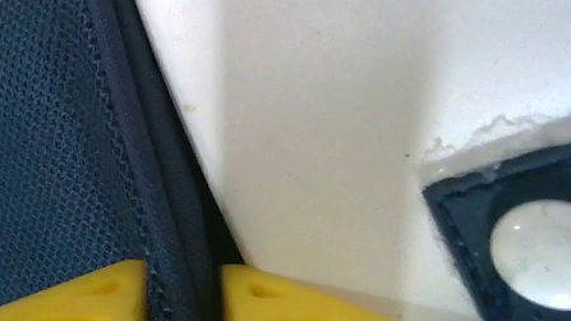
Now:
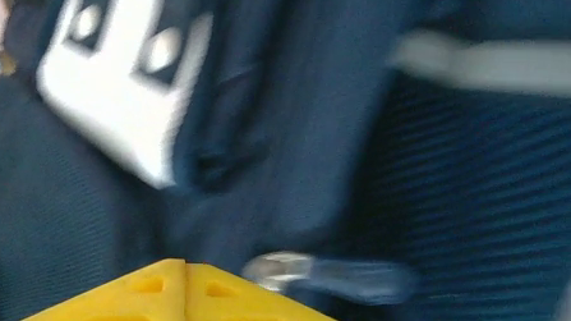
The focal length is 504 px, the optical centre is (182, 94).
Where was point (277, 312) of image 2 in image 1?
on the gripper
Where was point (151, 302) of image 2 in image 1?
on the gripper
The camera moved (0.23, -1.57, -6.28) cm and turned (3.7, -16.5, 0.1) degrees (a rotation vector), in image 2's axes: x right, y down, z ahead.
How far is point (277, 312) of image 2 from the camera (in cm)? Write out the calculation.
Same point in image 1: it moves with the camera, so can't triangulate
Estimated depth ~ 7.1 cm
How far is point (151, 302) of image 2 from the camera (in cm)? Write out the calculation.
Same point in image 1: it moves with the camera, so can't triangulate
Estimated depth ~ 7.4 cm
